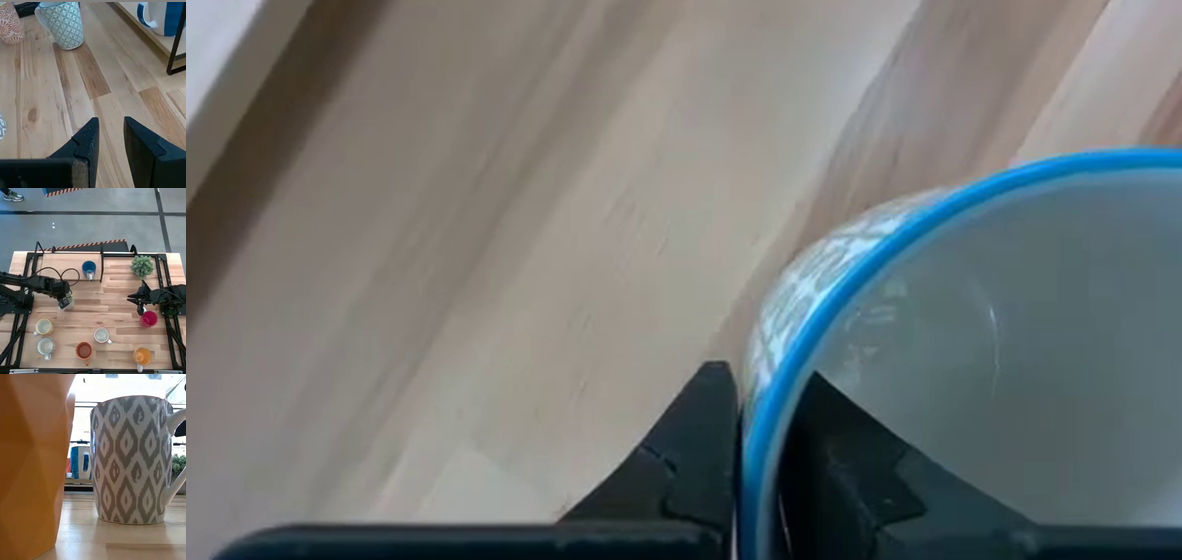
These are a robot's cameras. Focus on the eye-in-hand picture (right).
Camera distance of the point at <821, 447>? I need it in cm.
~7.5cm
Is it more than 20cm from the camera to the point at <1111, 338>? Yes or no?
no
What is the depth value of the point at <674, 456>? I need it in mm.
~72mm
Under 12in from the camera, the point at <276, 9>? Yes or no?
yes
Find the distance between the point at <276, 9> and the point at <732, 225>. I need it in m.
~0.113m
